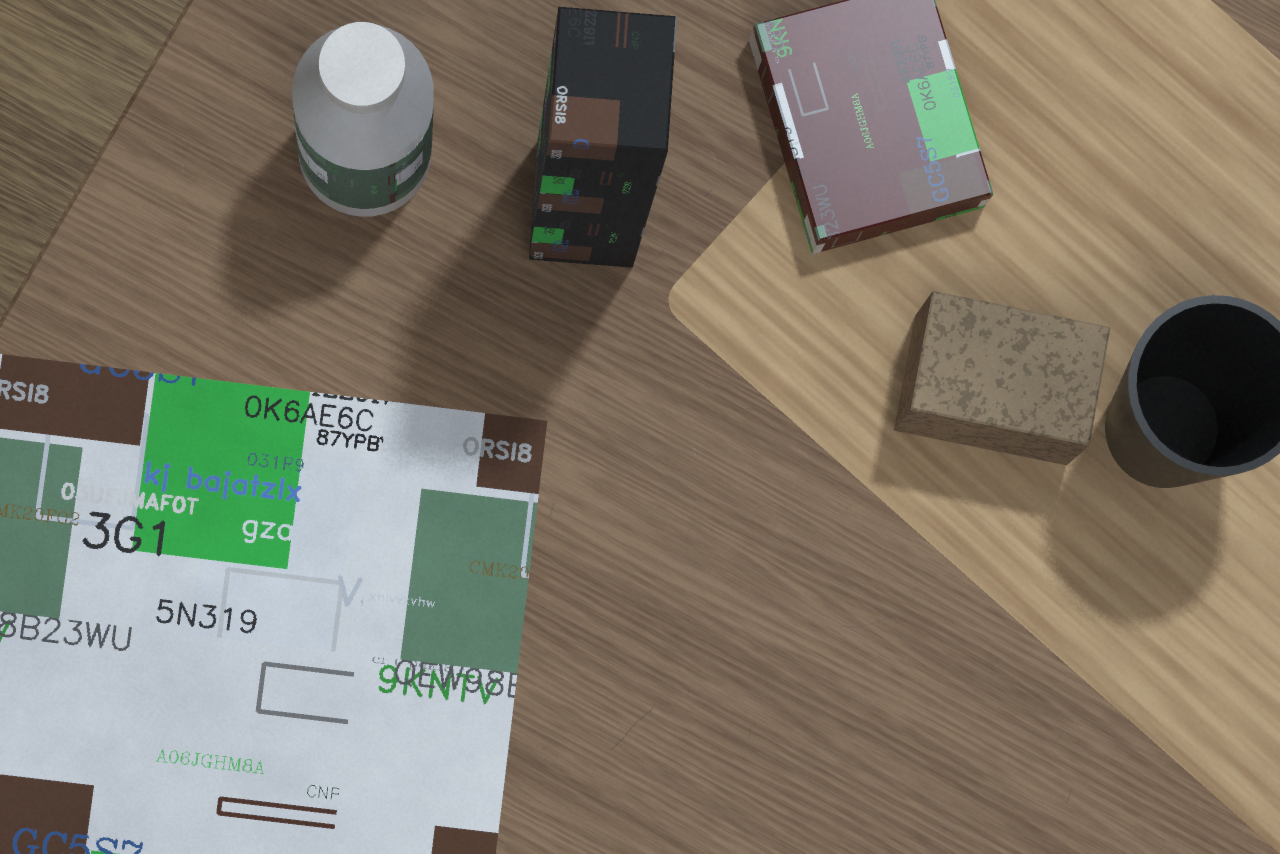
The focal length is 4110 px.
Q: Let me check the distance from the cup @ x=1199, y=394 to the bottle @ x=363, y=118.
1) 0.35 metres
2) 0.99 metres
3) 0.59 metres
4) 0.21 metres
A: 1)
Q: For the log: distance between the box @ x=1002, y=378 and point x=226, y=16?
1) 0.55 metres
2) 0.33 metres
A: 2)
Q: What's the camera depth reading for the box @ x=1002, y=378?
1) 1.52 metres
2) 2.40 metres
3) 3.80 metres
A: 1)
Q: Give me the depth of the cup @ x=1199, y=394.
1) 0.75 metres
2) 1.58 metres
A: 2)
